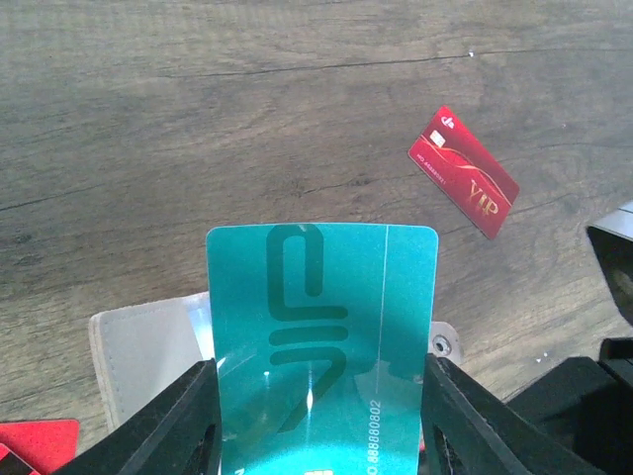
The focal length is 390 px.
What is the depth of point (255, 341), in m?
0.093
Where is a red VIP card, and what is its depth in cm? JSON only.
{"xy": [449, 153], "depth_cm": 26.3}
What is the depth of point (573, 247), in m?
0.299
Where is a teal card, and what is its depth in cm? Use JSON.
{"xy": [321, 306], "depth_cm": 9.4}
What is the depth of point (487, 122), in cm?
28.4
